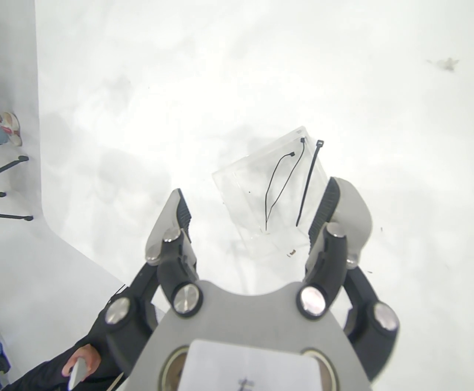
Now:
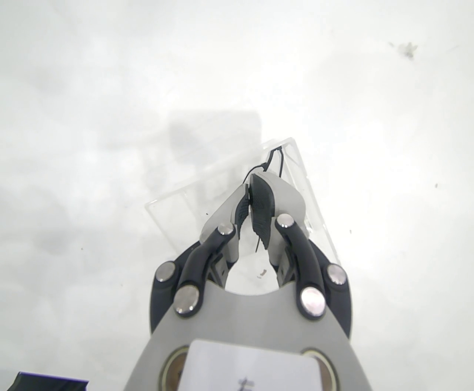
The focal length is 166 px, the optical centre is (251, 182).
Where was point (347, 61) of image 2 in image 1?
[384, 77]
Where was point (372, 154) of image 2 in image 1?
[410, 158]
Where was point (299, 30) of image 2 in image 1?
[341, 57]
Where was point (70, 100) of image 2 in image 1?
[185, 111]
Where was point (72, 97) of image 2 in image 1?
[187, 109]
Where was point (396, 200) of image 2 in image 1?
[440, 207]
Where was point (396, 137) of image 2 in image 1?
[438, 143]
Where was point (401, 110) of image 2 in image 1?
[443, 117]
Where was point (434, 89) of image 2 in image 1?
out of view
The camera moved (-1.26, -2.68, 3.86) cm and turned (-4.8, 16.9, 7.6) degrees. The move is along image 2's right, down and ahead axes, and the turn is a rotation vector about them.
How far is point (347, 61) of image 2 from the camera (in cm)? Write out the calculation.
Match in image 1: (384, 77)
Lens distortion: small
Corrected for the turn = (384, 77) rotated by (4.8, -16.9, -7.6) degrees = (309, 63)
Shift in x = 309 - 347 = -38 px
Pixels from centre = 309 - 251 = 58 px
Depth = (focal length * move right - pixels from centre * move ahead) / shift = (166 * (-1.26) - 58 * 3.86) / (-38) = (-209.16 - 223.88) / (-38) = -433.04 / (-38) = 11.4 cm
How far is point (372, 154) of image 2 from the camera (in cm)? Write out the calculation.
Match in image 1: (410, 158)
Lens distortion: small
Corrected for the turn = (410, 158) rotated by (4.8, -16.9, -7.6) degrees = (333, 135)
Shift in x = 333 - 372 = -39 px
Pixels from centre = 333 - 251 = 82 px
Depth = (focal length * move right - pixels from centre * move ahead) / shift = (166 * (-1.26) - 82 * 3.86) / (-39) = (-209.16 - 316.52) / (-39) = -525.68 / (-39) = 13.5 cm
